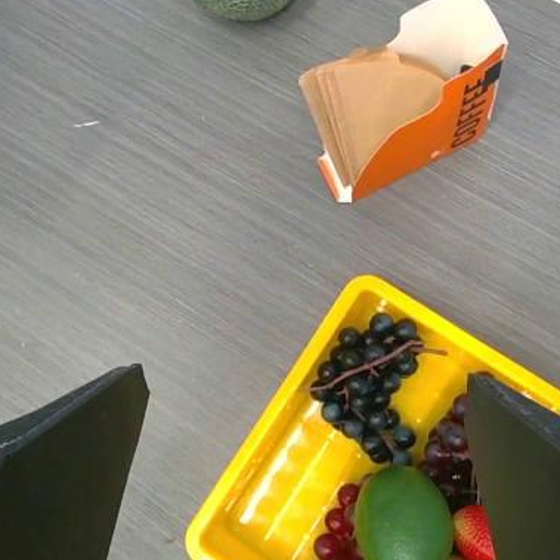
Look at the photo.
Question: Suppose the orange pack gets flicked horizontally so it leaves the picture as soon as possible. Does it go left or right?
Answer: Right.

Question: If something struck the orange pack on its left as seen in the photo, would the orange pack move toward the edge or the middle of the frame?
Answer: The edge.

